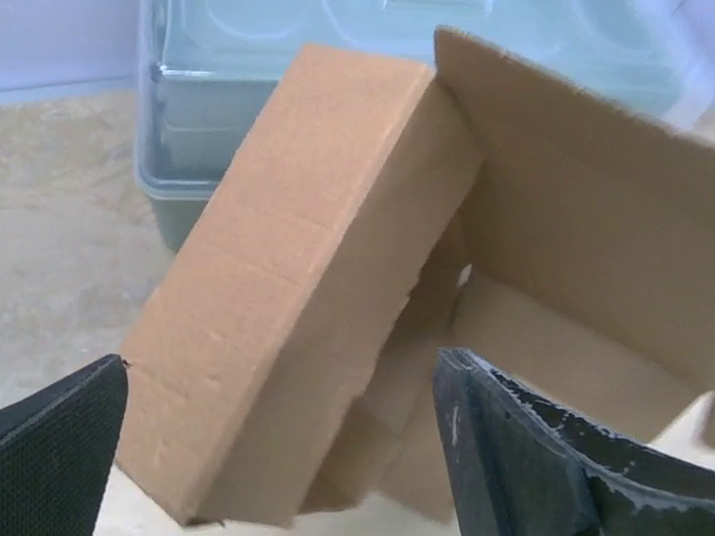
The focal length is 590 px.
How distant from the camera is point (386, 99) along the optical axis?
21.3 centimetres

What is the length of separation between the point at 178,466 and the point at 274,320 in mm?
57

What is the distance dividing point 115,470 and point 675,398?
0.386m

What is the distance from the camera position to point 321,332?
21.0cm

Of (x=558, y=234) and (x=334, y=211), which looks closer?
(x=334, y=211)

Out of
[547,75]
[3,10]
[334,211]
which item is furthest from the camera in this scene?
[3,10]

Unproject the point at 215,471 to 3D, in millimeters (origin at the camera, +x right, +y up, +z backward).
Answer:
(-47, -67, -191)

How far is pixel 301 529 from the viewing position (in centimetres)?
42.7

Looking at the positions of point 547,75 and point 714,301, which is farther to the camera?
point 714,301

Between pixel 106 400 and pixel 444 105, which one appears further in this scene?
pixel 444 105

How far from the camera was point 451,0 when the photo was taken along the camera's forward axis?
416 millimetres

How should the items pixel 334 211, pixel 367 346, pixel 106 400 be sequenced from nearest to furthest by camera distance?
pixel 106 400 → pixel 334 211 → pixel 367 346

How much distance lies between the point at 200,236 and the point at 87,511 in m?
0.125

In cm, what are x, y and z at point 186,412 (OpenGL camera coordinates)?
(-5.8, -4.9, -19.8)

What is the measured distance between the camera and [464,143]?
24.0cm

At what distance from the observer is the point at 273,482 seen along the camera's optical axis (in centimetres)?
21.6

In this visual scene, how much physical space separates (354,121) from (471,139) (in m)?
0.054

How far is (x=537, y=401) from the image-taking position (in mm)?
110

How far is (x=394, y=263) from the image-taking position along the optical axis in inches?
9.10

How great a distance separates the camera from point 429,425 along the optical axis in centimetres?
46.7

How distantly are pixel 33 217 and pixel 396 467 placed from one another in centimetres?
37.0

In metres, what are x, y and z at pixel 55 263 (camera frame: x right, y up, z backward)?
(-0.253, 0.003, -0.478)

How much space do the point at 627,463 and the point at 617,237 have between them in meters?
0.190
